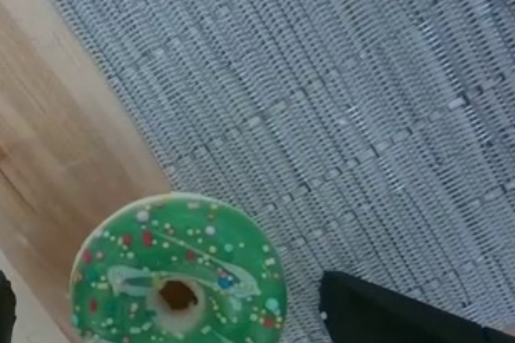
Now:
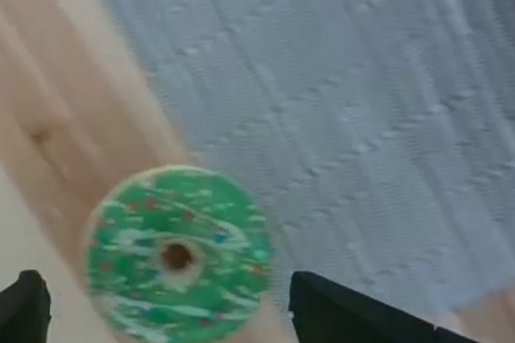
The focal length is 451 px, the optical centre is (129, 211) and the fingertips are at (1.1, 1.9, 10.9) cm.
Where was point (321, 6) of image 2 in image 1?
out of view
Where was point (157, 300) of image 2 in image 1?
out of view
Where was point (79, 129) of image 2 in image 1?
[40, 148]
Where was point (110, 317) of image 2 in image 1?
out of view
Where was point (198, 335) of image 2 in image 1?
out of view
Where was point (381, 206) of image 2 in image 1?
[392, 222]
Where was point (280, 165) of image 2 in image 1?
[268, 178]
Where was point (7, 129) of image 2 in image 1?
out of view
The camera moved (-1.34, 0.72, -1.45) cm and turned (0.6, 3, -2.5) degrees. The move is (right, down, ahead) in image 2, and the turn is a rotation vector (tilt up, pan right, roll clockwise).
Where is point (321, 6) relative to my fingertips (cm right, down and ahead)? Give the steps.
Same point in image 1: out of view, so can't triangulate
Depth ≈ 11.1 cm
Right of the camera = (x − centre x) × depth ÷ focal length = (321 − 129) × 11.1 ÷ 451 = 4.7 cm
Down from the camera = (y − centre y) × depth ÷ focal length = (6 − 211) × 11.1 ÷ 451 = -5.0 cm
From the fingertips = (right, down, depth) − fingertips = (4.7, -5.0, 11.1) − (1.1, 1.9, 10.9) = (3.6, -6.9, 0.2) cm
If I closed now, would that point be between the fingertips? no
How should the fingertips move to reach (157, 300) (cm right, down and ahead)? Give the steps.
Same point in image 1: out of view, so can't triangulate
Depth ≈ 11.4 cm
Right of the camera = (x − centre x) × depth ÷ focal length = (157 − 129) × 11.4 ÷ 451 = 0.7 cm
Down from the camera = (y − centre y) × depth ÷ focal length = (300 − 211) × 11.4 ÷ 451 = 2.2 cm
From the fingertips = (right, down, depth) − fingertips = (0.7, 2.2, 11.4) − (1.1, 1.9, 10.9) = (-0.4, 0.3, 0.5) cm
If I closed now, would that point be between the fingertips? yes
